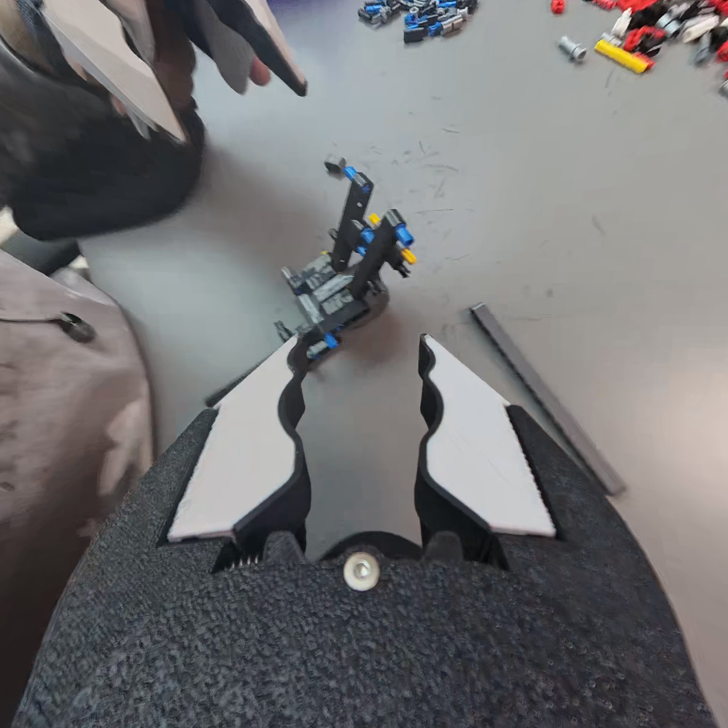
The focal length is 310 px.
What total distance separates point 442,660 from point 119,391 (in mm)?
238

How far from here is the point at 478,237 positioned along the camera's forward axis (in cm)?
20.9

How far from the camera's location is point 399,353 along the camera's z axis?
0.646 feet

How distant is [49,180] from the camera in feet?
0.908

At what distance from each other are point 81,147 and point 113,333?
18.9 cm

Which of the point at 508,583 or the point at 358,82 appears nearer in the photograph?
the point at 508,583

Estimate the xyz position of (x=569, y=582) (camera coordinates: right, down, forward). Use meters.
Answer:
(0.035, 0.038, 0.053)

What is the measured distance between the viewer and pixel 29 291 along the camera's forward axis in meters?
0.203

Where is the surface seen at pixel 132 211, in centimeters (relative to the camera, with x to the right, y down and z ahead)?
(-18.9, -12.4, 26.1)

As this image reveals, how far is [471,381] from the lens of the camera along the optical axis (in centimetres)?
10.3

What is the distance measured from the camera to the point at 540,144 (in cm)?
21.9

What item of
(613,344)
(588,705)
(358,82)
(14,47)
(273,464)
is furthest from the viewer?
(358,82)

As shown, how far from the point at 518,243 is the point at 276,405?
188 millimetres

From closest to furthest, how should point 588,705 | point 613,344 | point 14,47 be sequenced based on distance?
point 588,705
point 613,344
point 14,47

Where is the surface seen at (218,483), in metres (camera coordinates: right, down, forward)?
(-0.032, 0.027, 0.070)

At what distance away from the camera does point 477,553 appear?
65 mm

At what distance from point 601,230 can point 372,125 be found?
0.185 metres

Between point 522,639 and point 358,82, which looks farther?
point 358,82

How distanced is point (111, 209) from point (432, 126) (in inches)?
10.43

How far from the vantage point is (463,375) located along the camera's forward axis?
106 mm

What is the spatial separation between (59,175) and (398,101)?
0.969 feet

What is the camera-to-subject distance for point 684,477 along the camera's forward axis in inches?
5.94
